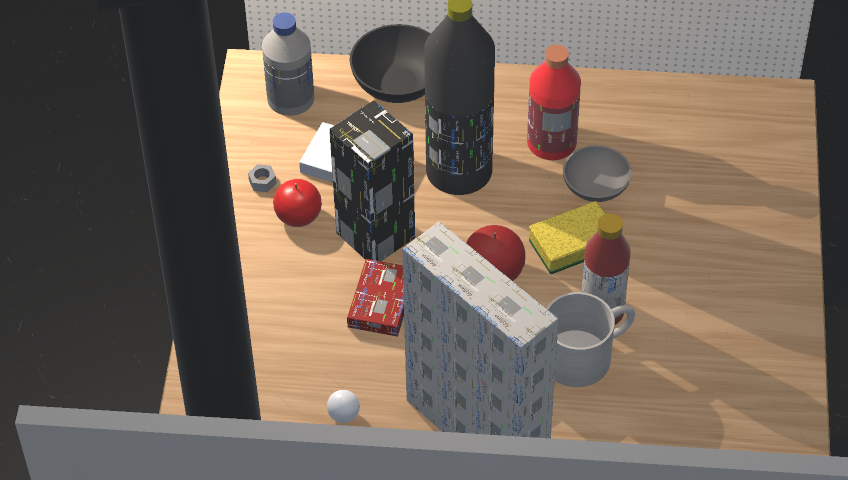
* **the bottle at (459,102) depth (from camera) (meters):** 2.70
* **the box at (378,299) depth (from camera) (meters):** 2.71
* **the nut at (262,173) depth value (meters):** 2.86
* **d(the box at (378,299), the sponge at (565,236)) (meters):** 0.25
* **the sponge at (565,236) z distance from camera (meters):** 2.76
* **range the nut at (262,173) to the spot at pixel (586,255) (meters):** 0.49
